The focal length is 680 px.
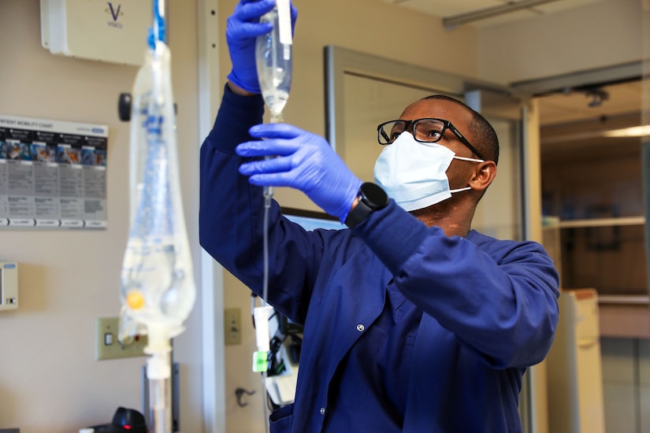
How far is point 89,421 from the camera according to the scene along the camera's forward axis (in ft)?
6.66

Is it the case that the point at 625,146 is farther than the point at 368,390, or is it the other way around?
the point at 625,146

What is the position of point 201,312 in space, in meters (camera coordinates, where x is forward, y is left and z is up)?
(2.33, 0.42, -0.33)

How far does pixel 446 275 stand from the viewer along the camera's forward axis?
877 millimetres

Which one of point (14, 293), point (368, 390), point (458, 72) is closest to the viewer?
point (368, 390)

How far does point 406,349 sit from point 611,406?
3930mm

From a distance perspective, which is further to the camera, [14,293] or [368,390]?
[14,293]

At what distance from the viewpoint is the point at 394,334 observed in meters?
1.19

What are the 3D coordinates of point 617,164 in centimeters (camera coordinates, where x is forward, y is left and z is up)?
(574, -246, 44)

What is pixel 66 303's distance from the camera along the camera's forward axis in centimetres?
202

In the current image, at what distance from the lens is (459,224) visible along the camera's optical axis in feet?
4.52

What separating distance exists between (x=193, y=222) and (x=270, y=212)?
1.20 metres

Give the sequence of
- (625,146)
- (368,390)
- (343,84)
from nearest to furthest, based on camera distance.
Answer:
(368,390) < (343,84) < (625,146)

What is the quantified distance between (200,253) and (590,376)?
2.70 m

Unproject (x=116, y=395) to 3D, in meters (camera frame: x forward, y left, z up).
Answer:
(2.10, 0.64, -0.55)

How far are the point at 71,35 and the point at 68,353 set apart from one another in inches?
36.3

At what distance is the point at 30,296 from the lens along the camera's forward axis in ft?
6.40

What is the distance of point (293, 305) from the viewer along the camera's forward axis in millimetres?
1306

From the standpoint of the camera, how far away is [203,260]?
2340mm

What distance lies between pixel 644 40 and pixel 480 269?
8.26 ft

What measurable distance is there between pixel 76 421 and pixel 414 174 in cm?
133

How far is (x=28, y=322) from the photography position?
194cm

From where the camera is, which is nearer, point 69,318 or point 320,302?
point 320,302
